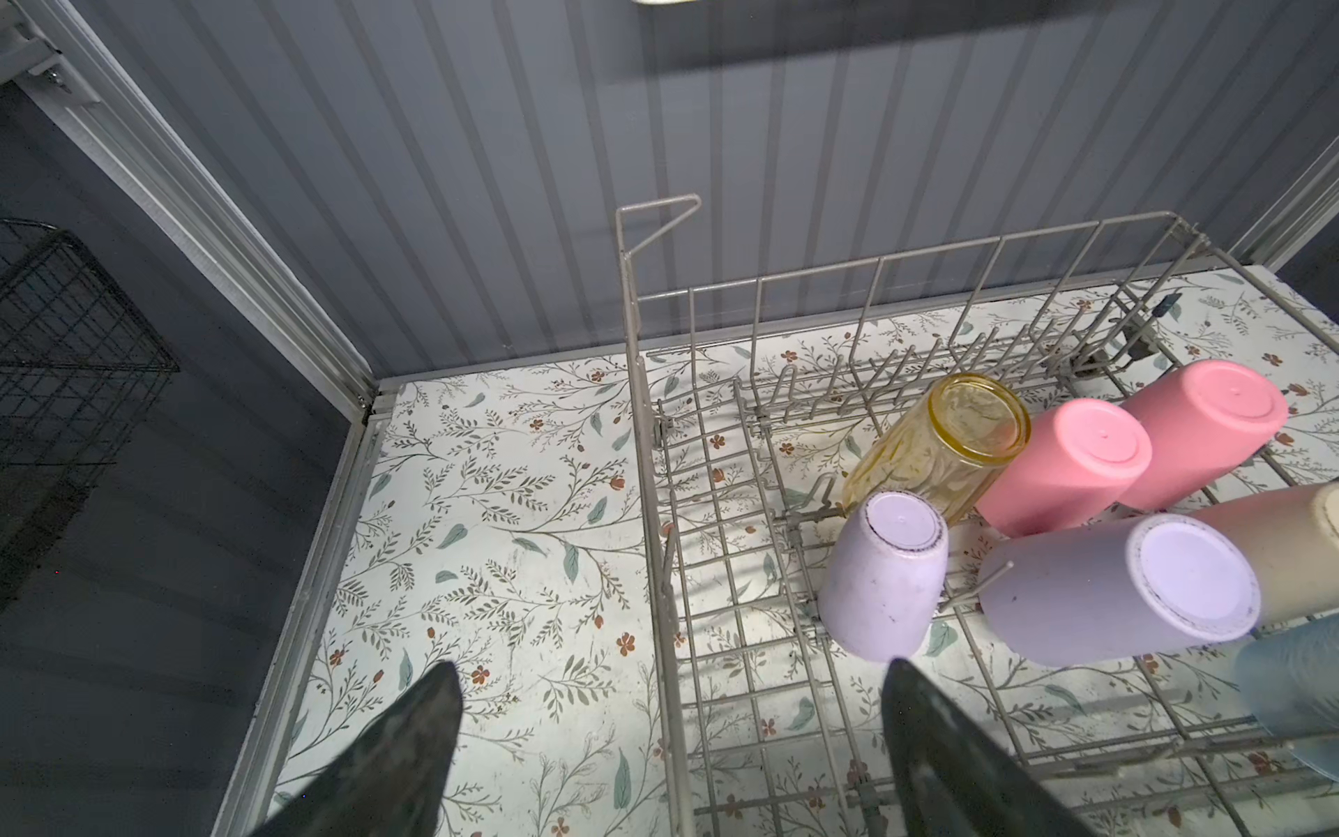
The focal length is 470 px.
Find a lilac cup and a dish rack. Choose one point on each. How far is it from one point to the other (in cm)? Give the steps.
Lilac cup: at (890, 553), depth ≈ 28.4 cm
Dish rack: at (736, 527), depth ≈ 46.0 cm
Difference in the image plane ≈ 7.2 cm
Depth difference = 46.0 - 28.4 = 17.6 cm
Distance = √(difference in the image plane² + depth difference²) = √(7.2² + 17.6²) = 19.0 cm
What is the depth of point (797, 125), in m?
0.455
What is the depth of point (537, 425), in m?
0.550
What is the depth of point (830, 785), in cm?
34.2
